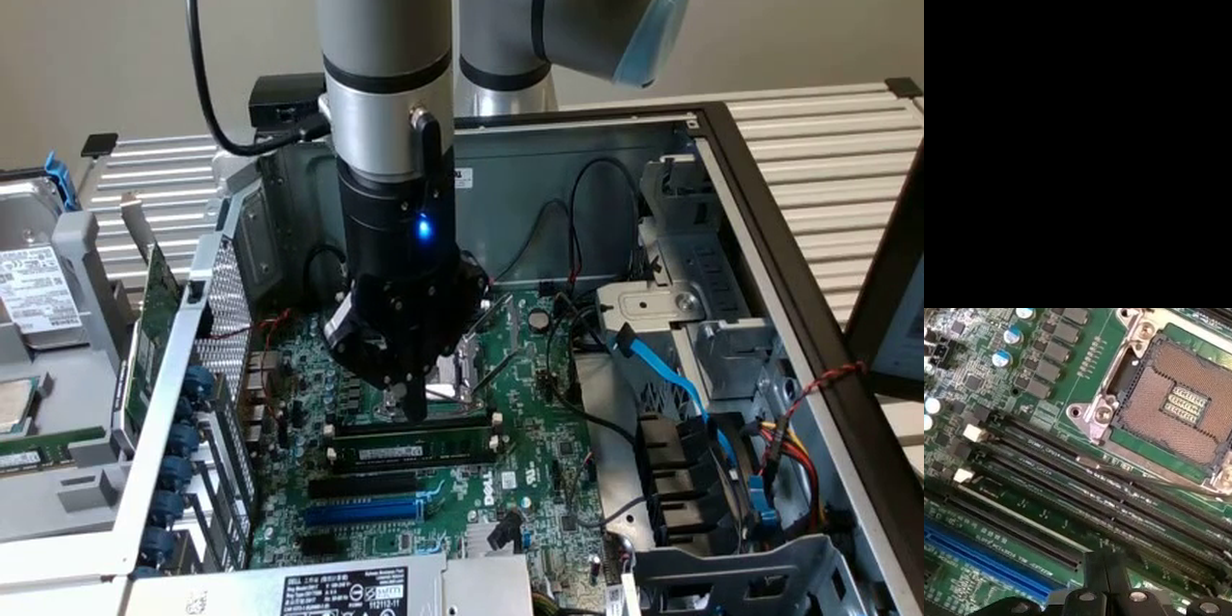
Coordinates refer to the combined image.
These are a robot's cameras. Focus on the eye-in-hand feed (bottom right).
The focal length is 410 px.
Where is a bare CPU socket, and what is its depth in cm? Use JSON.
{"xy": [1189, 403], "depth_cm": 20.6}
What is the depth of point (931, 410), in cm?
20.2
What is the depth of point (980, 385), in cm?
20.9
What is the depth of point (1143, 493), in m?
0.203
